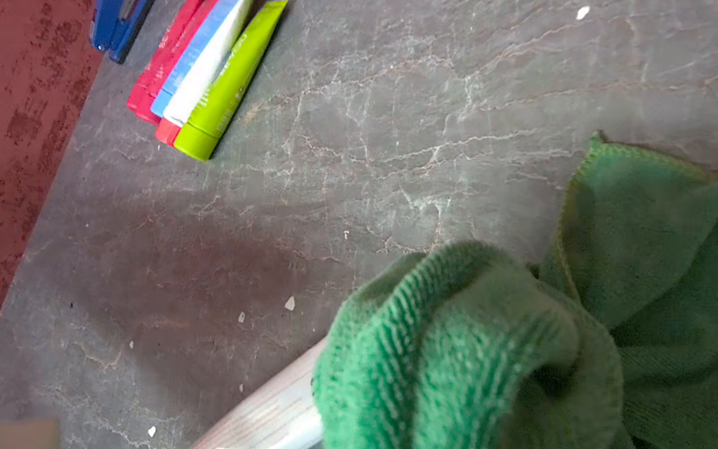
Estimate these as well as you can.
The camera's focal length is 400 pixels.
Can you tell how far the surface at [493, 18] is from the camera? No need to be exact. 23 cm
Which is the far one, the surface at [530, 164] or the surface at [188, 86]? the surface at [188, 86]
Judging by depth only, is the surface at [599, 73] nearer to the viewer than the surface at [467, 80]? yes
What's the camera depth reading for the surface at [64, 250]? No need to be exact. 55 cm
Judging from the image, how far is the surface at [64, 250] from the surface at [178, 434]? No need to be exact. 33 cm
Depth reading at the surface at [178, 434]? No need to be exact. 33 cm
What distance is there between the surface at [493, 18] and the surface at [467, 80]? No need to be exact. 4 cm
